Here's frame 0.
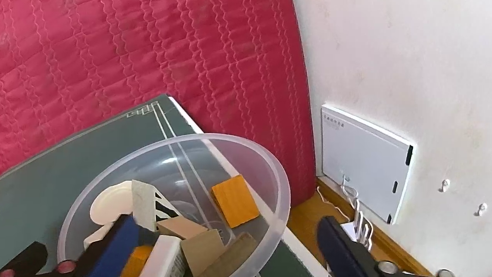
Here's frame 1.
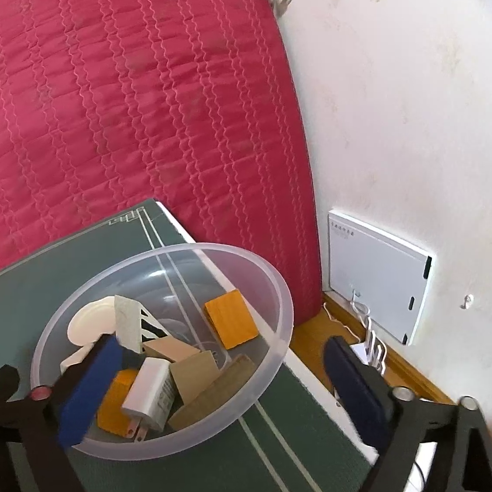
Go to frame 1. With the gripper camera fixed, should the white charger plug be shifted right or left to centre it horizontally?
right
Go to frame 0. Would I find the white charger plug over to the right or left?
left
